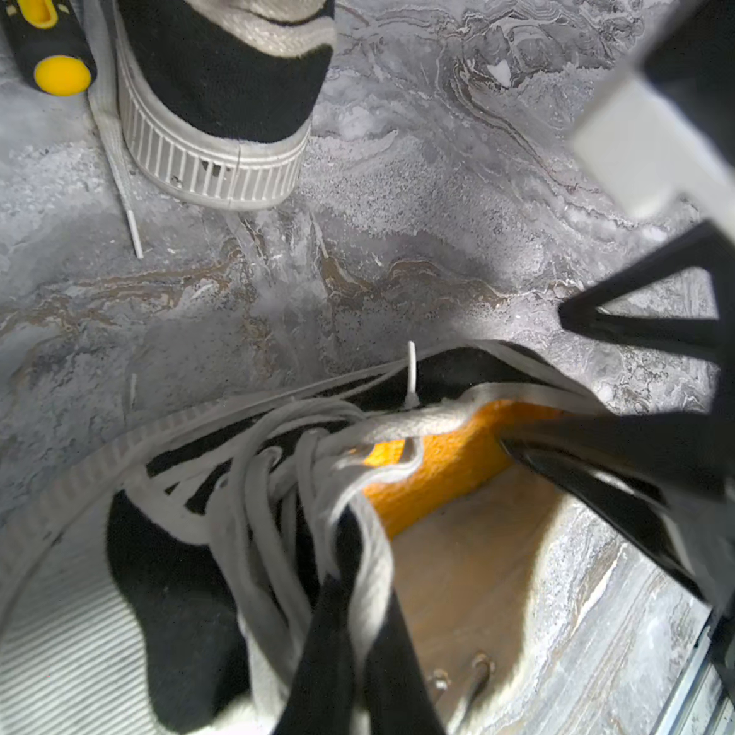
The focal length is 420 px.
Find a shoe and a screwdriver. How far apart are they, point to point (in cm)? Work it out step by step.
Shoe: at (219, 67), depth ≈ 13.3 cm
Screwdriver: at (42, 27), depth ≈ 14.8 cm
Difference in the image plane ≈ 7.1 cm
Depth difference = 14.8 − 13.3 = 1.5 cm
Distance = √(difference in the image plane² + depth difference²) = √(7.1² + 1.5²) = 7.3 cm
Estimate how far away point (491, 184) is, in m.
0.270
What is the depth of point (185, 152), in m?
0.152
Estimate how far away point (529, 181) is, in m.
0.286
